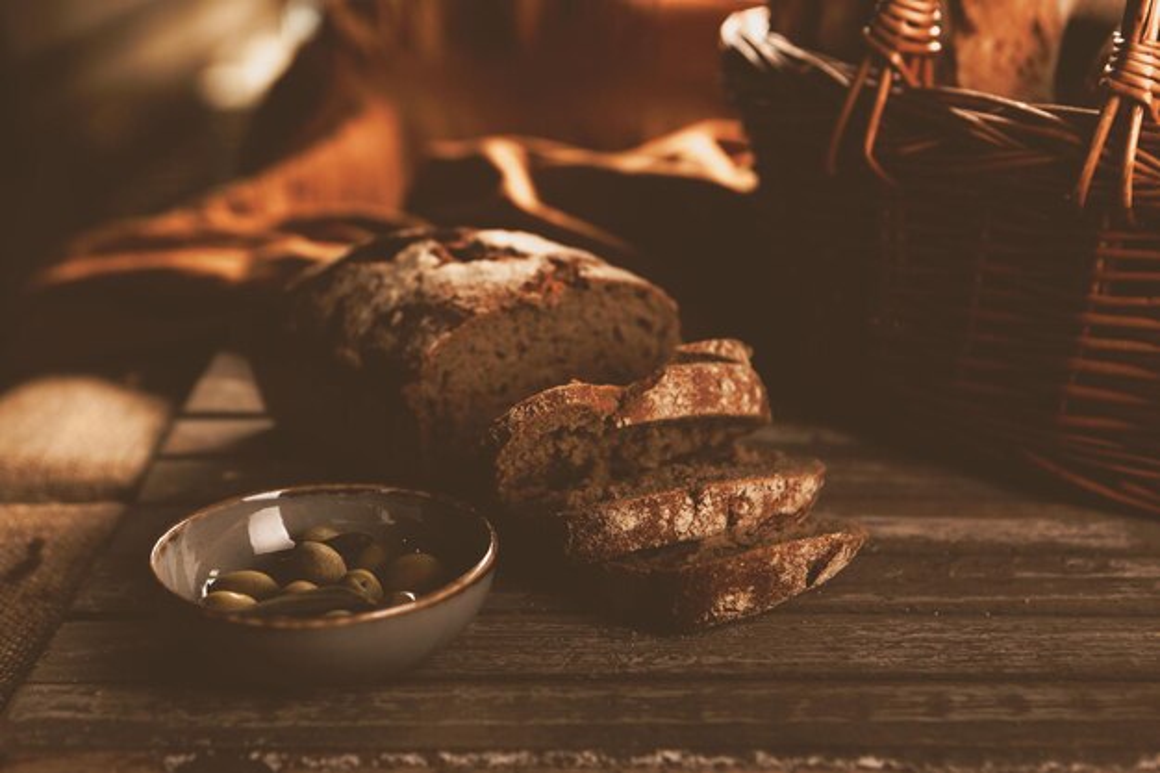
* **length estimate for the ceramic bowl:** 11.5 centimetres.
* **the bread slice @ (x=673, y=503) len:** 11.6 centimetres.
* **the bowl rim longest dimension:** 12.0 centimetres.
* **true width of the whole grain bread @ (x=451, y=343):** 10.7 centimetres.
